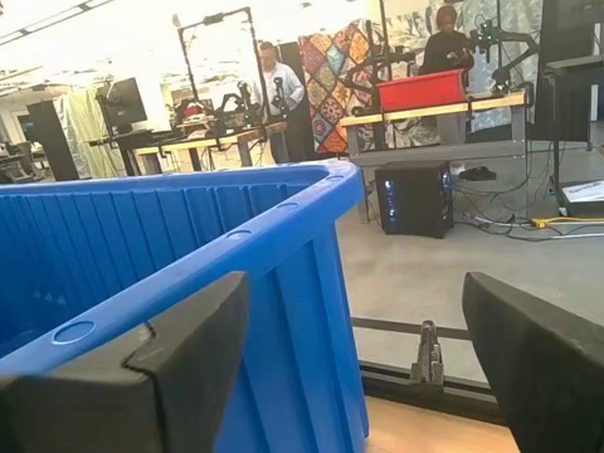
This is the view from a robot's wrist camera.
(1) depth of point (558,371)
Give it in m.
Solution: 0.07 m
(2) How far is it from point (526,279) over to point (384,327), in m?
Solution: 0.81 m
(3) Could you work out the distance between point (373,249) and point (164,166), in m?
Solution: 2.11 m
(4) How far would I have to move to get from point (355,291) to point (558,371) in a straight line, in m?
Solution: 2.27 m
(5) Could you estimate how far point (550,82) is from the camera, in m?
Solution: 2.59 m
